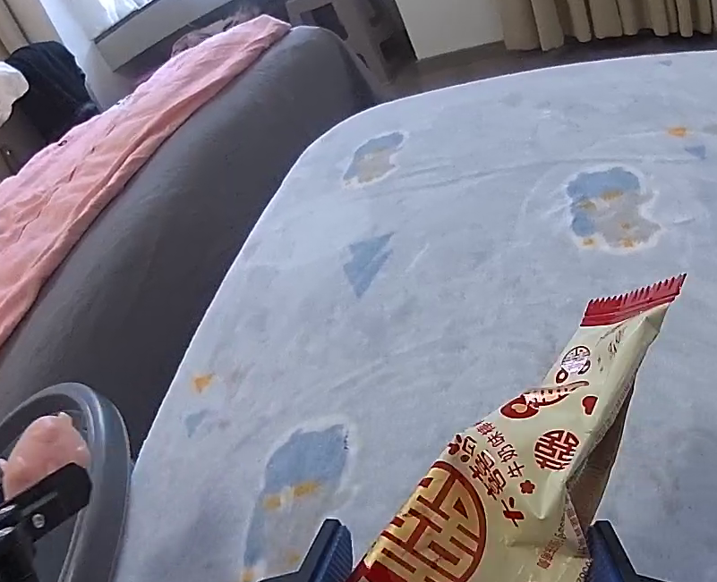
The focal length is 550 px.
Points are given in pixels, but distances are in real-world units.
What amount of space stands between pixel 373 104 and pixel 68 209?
26.82 inches

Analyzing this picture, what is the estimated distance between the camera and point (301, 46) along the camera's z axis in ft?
3.29

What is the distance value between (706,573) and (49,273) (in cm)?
62.9

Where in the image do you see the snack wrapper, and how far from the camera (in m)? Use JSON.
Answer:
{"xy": [494, 557], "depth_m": 0.099}

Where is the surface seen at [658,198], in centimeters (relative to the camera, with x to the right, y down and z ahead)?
(16.3, -5.8, 27.3)

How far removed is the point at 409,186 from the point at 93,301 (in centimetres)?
36.0

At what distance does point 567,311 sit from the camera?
240 mm

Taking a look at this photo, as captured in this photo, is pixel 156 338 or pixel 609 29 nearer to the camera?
pixel 156 338

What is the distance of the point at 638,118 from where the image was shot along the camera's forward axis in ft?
1.14

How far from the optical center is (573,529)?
101 millimetres

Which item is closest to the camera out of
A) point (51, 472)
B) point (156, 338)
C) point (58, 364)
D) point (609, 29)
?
point (51, 472)

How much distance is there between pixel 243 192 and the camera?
2.532 ft

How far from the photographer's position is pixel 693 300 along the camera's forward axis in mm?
212

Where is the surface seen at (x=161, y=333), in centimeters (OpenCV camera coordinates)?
(-22.6, 4.1, 60.1)

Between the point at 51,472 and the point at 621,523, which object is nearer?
the point at 621,523

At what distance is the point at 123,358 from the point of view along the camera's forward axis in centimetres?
54.9

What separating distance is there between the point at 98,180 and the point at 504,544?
72.0 cm

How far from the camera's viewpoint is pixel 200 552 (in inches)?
8.91
